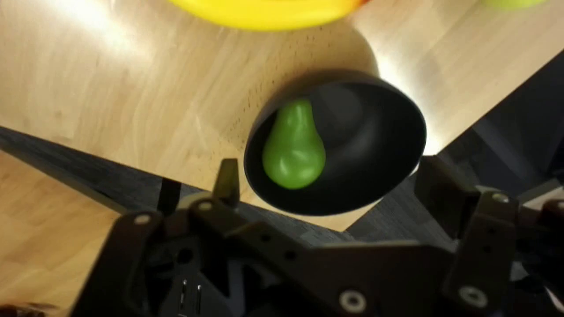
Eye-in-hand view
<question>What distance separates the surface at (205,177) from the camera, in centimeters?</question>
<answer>38.7 cm or so.</answer>
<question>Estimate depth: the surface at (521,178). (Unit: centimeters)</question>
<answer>The depth is 93.1 cm.</answer>
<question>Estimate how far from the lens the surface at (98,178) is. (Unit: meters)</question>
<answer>1.526 m.</answer>
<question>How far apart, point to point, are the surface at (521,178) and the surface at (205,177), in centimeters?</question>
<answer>I get 95.1 cm.</answer>
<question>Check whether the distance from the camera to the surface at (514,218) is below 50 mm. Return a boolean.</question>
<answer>False</answer>
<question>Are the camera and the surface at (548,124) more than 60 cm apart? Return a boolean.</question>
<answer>True</answer>
